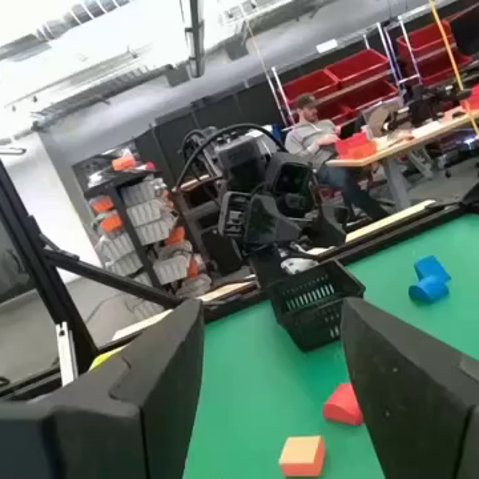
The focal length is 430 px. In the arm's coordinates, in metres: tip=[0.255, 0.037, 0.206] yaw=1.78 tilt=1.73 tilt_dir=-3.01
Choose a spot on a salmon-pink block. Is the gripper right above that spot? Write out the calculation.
Salmon-pink block: pixel (302, 454)
Spot straight below the gripper: below the picture
Gap right in the picture ~ -0.033 m
Gap up in the picture ~ 0.200 m
Picture right, in the arm's axes = (cos(yaw), sin(yaw)) = (cos(1.78), sin(1.78)) = (-0.208, 0.978)
Picture up, in the arm's axes = (-sin(yaw), cos(yaw)) = (-0.978, -0.208)
Move = gap right * picture right + gap up * picture up = -0.033 * (-0.208, 0.978) + 0.200 * (-0.978, -0.208) = (-0.189, -0.074) m
Goal = tip + move = (0.255, 0.037) + (-0.189, -0.074) = (0.066, -0.037) m
Distance to move = sqrt((-0.189)**2 + (-0.074)**2) = 0.203 m
Lined up (within 0.02 m)? 0.203 >= 0.02, so no
